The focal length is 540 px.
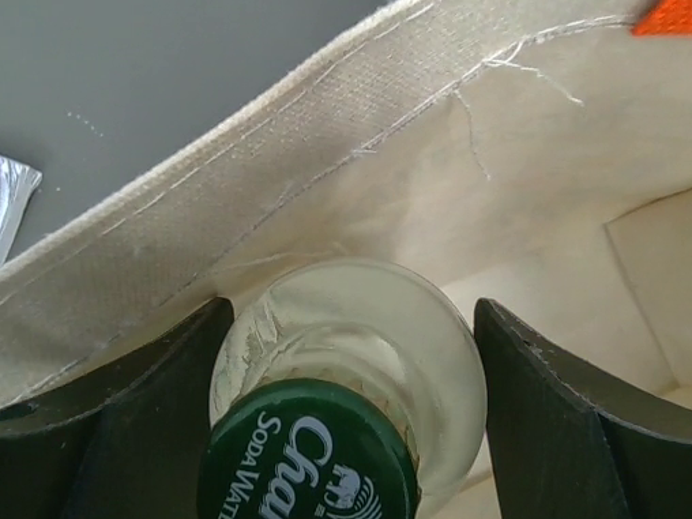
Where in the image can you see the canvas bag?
(343, 165)

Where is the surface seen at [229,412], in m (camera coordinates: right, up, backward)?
(-0.018, -0.024, -0.086)

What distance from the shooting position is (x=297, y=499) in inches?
3.33

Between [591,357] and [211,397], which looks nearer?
[211,397]

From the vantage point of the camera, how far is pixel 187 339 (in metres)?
0.11

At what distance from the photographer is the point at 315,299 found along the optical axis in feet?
0.37

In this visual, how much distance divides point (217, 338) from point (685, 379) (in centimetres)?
26.2

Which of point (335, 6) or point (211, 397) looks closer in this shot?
point (211, 397)

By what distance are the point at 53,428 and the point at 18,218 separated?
317mm

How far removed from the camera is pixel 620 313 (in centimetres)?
29.4

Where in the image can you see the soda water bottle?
(309, 488)

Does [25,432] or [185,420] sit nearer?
[25,432]

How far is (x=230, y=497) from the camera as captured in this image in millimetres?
87

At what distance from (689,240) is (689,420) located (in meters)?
0.18

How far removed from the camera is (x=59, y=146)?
340 millimetres

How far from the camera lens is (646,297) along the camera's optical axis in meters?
0.26

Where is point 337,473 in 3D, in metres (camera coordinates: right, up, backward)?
(-0.001, -0.033, -0.083)

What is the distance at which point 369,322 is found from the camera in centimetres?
10.9

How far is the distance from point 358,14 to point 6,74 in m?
0.23
